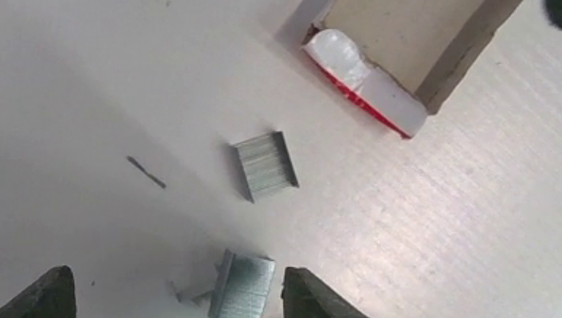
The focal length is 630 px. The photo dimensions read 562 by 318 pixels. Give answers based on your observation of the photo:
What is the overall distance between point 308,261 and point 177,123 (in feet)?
0.17

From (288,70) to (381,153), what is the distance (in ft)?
0.11

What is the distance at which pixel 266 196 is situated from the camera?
0.17m

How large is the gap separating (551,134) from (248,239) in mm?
88

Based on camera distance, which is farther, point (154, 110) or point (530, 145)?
point (530, 145)

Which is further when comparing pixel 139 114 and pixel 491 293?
pixel 491 293

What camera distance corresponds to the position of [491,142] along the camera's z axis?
0.18 m

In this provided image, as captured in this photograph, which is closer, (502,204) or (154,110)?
(154,110)

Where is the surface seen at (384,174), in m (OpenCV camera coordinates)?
(0.027, 0.004, 0.174)

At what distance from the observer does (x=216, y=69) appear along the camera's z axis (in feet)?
0.53

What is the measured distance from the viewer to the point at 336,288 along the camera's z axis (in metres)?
0.17

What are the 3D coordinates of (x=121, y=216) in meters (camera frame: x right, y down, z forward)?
(-0.041, 0.015, 0.157)

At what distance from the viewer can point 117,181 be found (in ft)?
0.51

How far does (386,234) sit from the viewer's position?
0.17 m

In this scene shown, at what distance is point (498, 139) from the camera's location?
181mm

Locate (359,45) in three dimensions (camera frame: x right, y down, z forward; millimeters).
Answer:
(19, -29, 170)

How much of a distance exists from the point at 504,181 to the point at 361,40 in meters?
0.06

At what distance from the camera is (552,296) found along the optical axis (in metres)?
0.19

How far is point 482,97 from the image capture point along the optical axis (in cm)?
18.0

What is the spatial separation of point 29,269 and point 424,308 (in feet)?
0.35

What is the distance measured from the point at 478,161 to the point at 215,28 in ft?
0.26
